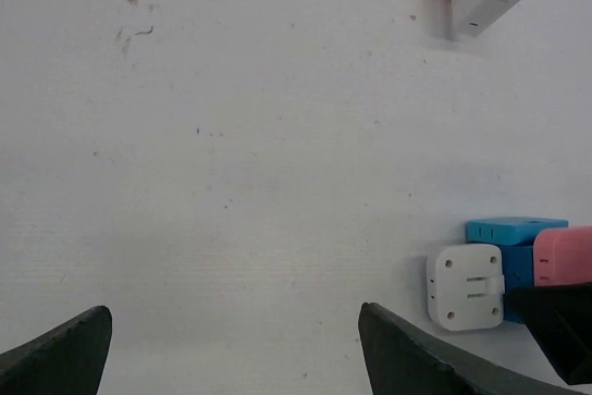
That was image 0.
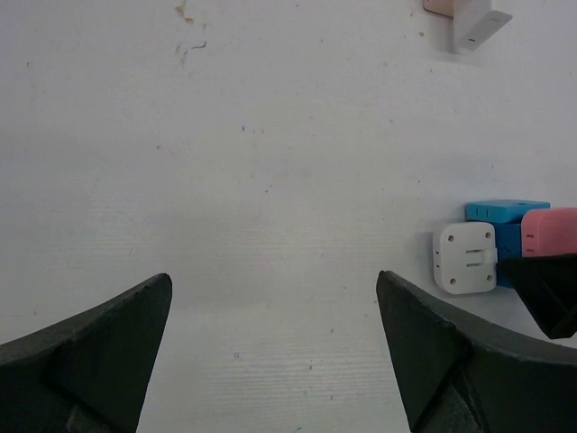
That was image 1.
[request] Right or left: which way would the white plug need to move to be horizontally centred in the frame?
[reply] left
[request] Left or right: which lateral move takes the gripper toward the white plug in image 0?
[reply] right
